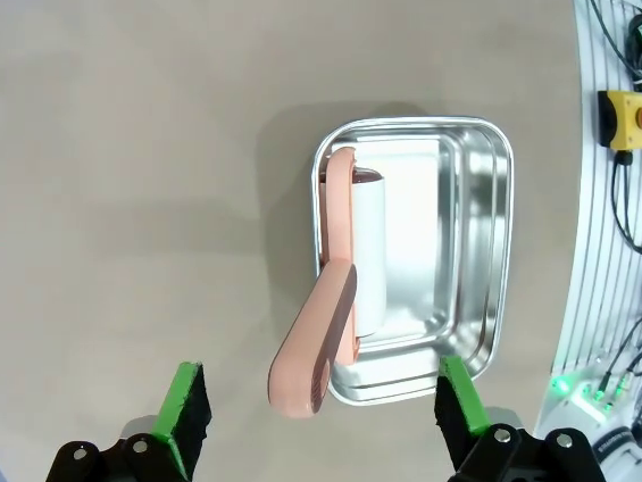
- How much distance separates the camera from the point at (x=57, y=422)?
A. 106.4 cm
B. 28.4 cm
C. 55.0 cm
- B
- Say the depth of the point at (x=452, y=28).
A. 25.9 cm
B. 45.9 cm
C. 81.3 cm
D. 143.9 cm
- A
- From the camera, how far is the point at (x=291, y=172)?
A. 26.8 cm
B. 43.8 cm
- A
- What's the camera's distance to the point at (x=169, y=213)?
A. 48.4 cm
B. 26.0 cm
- B
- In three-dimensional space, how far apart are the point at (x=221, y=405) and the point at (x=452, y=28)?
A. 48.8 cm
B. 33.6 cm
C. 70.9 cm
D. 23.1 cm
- B
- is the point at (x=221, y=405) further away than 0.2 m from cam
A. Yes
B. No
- A
